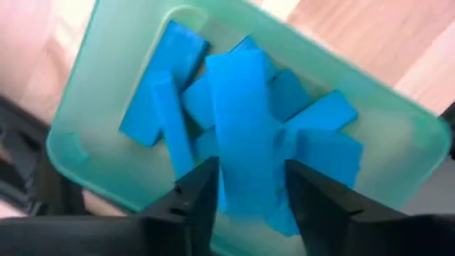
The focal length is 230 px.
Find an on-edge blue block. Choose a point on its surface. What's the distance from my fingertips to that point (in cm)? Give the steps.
Where the fingertips would meet: pixel (250, 170), depth ≈ 11.0 cm
On-edge blue block: pixel (168, 109), depth ≈ 15.0 cm
Ahead = object depth − fingertip depth = 15.0 − 11.0 = 4.0 cm
Right of the fingertips ≈ -5.0 cm
Down from the fingertips ≈ -3.3 cm
Distance = √(ahead² + right² + down²) = √(4.0² + (-5.0)² + (-3.3)²) = 7.2 cm
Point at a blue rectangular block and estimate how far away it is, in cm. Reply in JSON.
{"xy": [182, 47], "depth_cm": 15.8}
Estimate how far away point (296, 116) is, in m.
0.164
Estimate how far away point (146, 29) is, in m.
0.171
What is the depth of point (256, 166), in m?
0.100
